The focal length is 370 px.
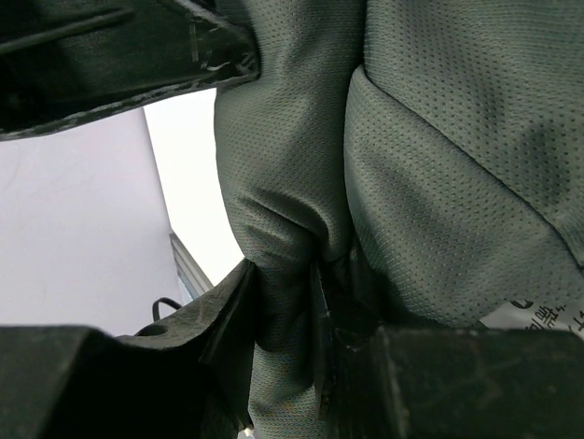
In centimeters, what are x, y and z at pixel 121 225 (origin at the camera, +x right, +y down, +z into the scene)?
(-24.9, 0.9, 53.8)

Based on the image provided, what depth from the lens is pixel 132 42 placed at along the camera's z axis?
104 mm

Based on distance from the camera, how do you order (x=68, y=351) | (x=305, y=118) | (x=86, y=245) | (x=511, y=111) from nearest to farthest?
1. (x=68, y=351)
2. (x=511, y=111)
3. (x=305, y=118)
4. (x=86, y=245)

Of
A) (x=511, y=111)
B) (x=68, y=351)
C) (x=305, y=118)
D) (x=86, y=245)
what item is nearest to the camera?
(x=68, y=351)

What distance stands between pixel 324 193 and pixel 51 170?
1.575ft

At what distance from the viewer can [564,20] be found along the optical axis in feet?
0.27

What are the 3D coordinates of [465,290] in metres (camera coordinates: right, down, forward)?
(0.049, 0.020, 0.102)

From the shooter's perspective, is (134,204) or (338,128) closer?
(338,128)

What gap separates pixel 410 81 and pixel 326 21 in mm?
30

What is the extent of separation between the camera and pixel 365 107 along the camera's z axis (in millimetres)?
113

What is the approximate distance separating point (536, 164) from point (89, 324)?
61.8cm

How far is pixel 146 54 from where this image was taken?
0.346ft

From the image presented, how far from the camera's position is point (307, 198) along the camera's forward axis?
0.12 meters

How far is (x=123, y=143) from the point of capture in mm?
507

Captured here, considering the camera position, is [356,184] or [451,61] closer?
[451,61]

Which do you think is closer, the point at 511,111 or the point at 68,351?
the point at 68,351

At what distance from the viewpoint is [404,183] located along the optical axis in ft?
0.36

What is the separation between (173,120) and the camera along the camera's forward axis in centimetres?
35.4

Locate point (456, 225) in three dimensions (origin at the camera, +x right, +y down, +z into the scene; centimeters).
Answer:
(4.6, 0.2, 10.1)

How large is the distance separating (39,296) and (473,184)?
585mm

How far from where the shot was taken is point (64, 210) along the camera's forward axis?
0.49 m

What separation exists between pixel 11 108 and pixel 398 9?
0.380ft

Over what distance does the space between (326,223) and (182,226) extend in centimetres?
38.5
